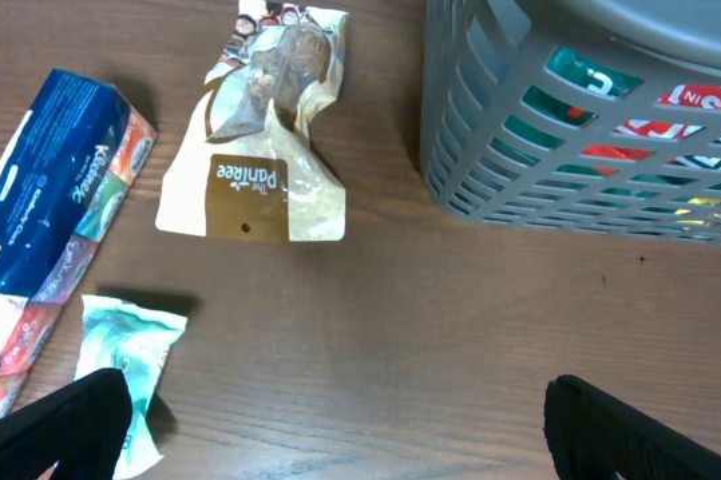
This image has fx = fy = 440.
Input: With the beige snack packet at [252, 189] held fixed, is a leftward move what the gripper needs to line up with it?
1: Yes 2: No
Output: 1
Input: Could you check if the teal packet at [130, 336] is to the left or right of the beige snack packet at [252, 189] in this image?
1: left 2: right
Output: 1
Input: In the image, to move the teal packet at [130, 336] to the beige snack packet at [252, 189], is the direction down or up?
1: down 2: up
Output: 2
